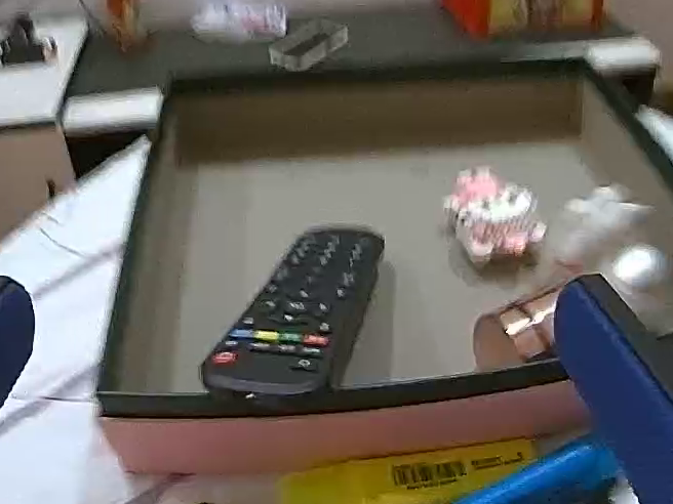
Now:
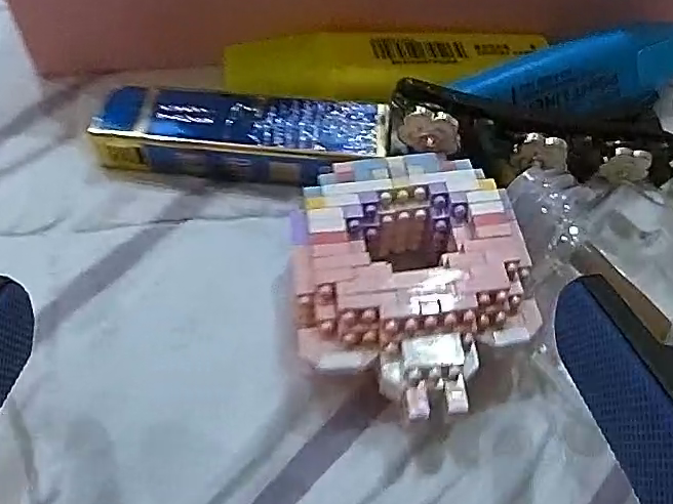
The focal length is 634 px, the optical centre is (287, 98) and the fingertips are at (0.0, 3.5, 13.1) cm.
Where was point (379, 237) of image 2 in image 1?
out of view
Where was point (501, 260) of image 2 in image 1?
out of view
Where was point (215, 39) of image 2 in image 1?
[271, 464]
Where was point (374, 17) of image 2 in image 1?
[395, 446]
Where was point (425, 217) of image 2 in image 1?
out of view
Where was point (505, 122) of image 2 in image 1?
out of view
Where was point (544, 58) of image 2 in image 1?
[523, 478]
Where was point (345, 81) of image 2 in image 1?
out of view
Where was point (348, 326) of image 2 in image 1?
out of view
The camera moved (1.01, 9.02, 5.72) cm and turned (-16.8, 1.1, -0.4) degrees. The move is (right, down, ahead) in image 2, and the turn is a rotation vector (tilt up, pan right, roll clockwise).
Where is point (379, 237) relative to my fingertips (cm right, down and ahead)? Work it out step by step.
Match in image 1: out of view, so can't triangulate
Depth by eye ≈ 12.8 cm
Right of the camera = (x - centre x) × depth / focal length = (379 - 287) × 12.8 / 634 = 1.9 cm
Down from the camera = (y - centre y) × depth / focal length = (237 - 98) × 12.8 / 634 = 2.8 cm
From the fingertips = (right, down, depth) - fingertips = (1.9, 2.8, 12.8) - (0.0, 3.5, 13.1) = (1.9, -0.7, -0.3) cm
Is that point where the fingertips would close? yes
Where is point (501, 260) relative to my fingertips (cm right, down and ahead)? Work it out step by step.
Match in image 1: out of view, so can't triangulate
Depth by eye ≈ 12.1 cm
Right of the camera ≈ 4.3 cm
Down from the camera ≈ 3.3 cm
From the fingertips = (right, down, depth) - fingertips = (4.3, 3.3, 12.1) - (0.0, 3.5, 13.1) = (4.3, -0.2, -1.0) cm
Is that point where the fingertips would close? maybe
